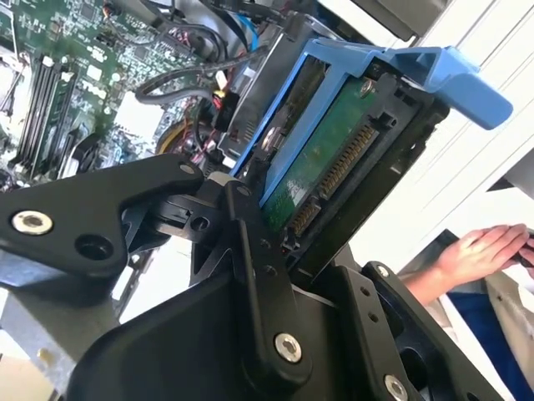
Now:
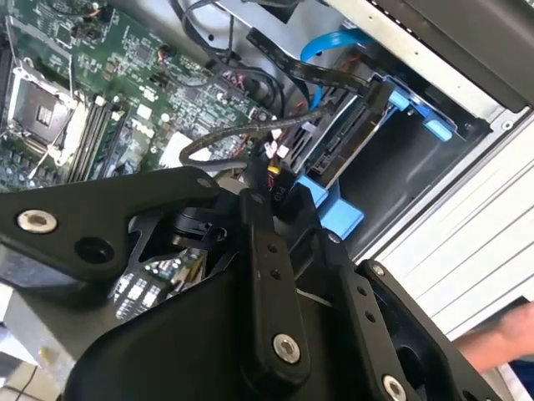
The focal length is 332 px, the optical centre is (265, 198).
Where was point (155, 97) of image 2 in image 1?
[104, 57]
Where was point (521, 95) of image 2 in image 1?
[407, 26]
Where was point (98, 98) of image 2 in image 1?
[46, 58]
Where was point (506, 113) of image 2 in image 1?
[398, 41]
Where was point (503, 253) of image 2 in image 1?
[431, 189]
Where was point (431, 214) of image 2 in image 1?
hidden
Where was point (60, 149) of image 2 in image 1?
[9, 115]
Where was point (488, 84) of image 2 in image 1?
[383, 17]
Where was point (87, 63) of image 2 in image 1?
[29, 24]
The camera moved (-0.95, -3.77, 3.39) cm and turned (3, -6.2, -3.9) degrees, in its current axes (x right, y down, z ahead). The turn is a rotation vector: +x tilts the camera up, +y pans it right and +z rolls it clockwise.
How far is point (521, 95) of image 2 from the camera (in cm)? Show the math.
Same point in image 1: (407, 26)
Lens distortion: small
Without the rotation = (407, 26) rotated by (-3, 6.2, 3.9) degrees = (459, 50)
Parallax in x = 459 − 521 = -62 px
Pixels from centre = 459 − 265 = 194 px
Depth = (focal length × move right − pixels from centre × move ahead) ÷ parallax = (332 × (-0.95) − 194 × 3.39) ÷ (-62) = (-315.4 − 657.66) ÷ (-62) = -973.06 ÷ (-62) = 15.7 cm
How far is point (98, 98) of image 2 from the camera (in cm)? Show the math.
Same point in image 1: (46, 58)
Lens distortion: small
Without the rotation = (46, 58) rotated by (-3, 6.2, 3.9) degrees = (106, 73)
Parallax in y = 73 − 98 = -25 px
Pixels from centre = 73 − 198 = -125 px
Depth = (focal length × move down − pixels from centre × move ahead) ÷ parallax = (332 × (-3.77) − (-125) × 3.39) ÷ (-25) = (-1251.64 − (-423.75)) ÷ (-25) = -827.89 ÷ (-25) = 33.1 cm
